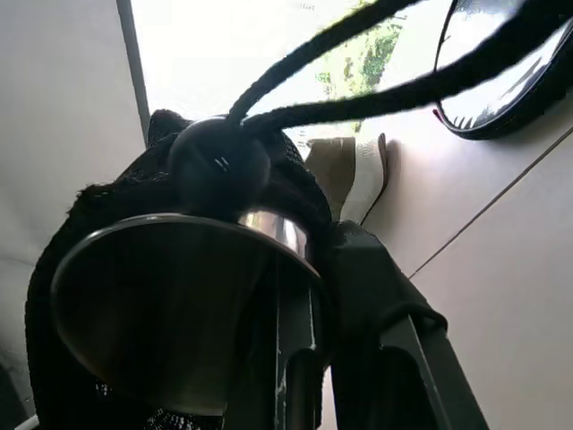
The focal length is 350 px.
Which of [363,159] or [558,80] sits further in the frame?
[363,159]

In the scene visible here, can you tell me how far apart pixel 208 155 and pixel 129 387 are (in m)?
0.07

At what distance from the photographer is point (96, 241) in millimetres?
69

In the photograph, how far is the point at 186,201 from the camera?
0.07 meters

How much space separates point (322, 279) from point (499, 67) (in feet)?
0.15

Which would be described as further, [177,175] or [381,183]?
[381,183]

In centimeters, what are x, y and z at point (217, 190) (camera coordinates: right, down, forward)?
(-1.1, -0.4, 6.4)

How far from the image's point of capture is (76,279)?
0.07 m

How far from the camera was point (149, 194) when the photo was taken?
6.8 cm

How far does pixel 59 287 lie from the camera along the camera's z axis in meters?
0.07

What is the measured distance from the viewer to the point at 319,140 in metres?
0.49

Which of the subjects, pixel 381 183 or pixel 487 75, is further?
pixel 381 183

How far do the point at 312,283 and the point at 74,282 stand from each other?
0.159 ft

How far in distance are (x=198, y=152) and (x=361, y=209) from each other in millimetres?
422

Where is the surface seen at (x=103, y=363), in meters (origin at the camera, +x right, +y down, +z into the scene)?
(-0.043, 0.036, 0.085)

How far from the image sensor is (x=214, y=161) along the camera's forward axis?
0.205 feet

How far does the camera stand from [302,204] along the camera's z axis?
0.265ft
